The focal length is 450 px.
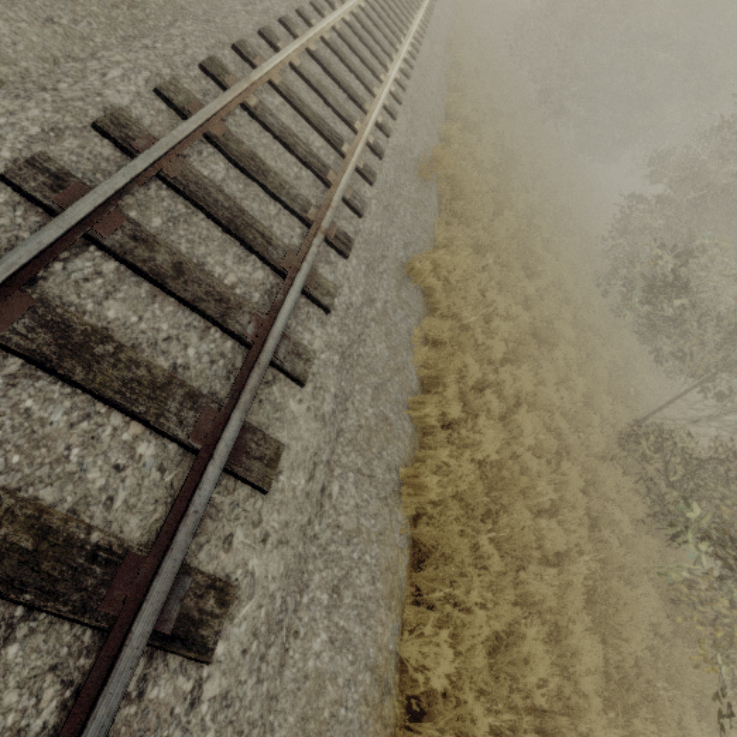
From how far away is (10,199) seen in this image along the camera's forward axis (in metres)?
2.84

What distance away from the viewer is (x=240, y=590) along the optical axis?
2840 mm

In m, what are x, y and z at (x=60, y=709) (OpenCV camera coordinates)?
(-1.36, 1.49, 2.09)

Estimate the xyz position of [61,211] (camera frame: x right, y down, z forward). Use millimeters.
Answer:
(-2056, -1062, 2979)

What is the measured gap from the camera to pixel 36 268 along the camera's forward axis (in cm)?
270

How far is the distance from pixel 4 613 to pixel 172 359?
1598mm

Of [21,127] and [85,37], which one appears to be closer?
[21,127]

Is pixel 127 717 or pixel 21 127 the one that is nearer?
pixel 127 717

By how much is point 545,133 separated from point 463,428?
29.7 m

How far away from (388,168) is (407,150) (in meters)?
1.76

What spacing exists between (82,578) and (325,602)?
5.51 feet

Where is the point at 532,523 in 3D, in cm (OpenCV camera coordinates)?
(215, 199, 601)

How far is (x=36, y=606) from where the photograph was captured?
6.97ft

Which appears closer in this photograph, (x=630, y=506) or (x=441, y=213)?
(x=630, y=506)

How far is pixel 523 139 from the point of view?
19418 millimetres

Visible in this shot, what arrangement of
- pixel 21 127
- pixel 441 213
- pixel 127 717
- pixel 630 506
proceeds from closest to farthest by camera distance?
pixel 127 717, pixel 21 127, pixel 630 506, pixel 441 213

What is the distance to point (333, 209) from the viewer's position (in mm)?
5070

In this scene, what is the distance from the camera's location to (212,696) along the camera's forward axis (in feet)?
8.25

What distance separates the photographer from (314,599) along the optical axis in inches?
131

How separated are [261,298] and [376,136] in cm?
505

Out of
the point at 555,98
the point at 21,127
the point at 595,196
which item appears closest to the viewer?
the point at 21,127

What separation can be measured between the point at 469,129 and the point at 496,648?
13.9 m

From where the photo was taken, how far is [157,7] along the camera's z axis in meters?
5.04
